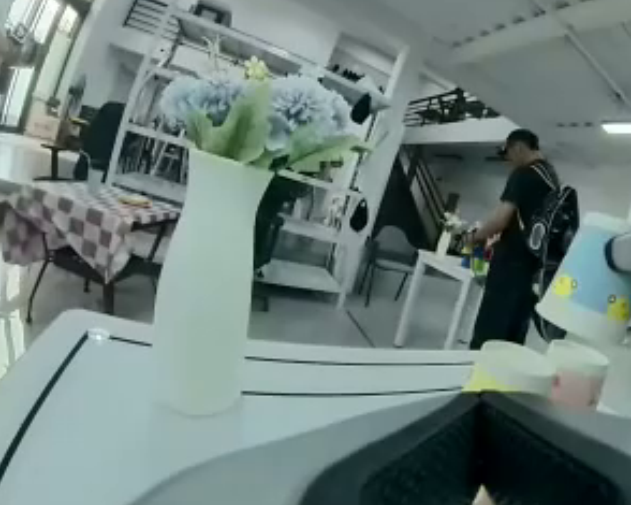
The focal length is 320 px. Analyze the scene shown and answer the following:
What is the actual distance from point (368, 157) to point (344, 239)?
0.824 m

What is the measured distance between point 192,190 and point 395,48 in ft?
12.107

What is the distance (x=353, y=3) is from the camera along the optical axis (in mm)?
2813

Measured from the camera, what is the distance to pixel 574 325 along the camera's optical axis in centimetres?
15.9

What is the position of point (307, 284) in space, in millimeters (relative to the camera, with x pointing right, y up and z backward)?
(-68, -271, -2902)

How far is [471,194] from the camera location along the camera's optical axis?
501.9 cm

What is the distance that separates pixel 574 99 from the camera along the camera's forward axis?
105.70 inches

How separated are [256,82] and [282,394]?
0.321 m

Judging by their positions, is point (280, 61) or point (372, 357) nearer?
point (372, 357)

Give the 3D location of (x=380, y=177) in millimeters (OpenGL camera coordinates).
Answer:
(616, 753, -3198)

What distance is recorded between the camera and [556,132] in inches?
138.64

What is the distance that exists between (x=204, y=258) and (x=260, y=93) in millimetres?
144

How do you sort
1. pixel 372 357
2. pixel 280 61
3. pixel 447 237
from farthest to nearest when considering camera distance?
pixel 280 61 > pixel 447 237 > pixel 372 357

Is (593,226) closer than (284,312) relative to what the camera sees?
Yes

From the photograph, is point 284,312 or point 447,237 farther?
point 284,312

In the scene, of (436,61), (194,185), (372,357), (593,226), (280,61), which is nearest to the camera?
(593,226)

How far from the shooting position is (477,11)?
2.230 metres

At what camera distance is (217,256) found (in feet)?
1.014

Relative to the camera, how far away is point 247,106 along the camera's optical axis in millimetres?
257

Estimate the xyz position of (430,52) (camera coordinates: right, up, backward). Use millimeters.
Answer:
(1070, 2205, -3060)

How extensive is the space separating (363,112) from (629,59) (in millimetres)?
2432

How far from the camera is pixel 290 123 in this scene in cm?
26.6

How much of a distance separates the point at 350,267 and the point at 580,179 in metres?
4.062
